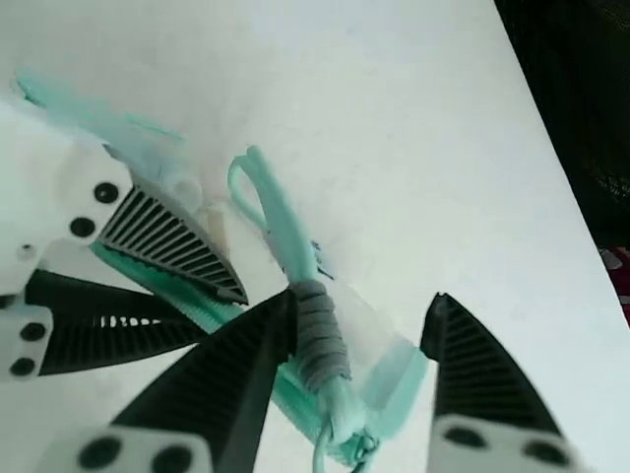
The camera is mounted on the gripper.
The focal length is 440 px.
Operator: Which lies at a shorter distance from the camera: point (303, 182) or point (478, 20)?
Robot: point (303, 182)
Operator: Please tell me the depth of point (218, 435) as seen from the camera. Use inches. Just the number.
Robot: 3.3
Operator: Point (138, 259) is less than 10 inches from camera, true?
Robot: yep
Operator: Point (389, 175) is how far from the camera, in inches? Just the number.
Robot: 14.4
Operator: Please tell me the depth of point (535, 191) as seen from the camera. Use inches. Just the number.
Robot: 16.6
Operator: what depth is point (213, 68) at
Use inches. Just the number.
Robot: 12.7
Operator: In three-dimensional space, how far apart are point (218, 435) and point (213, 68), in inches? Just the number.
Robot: 11.5
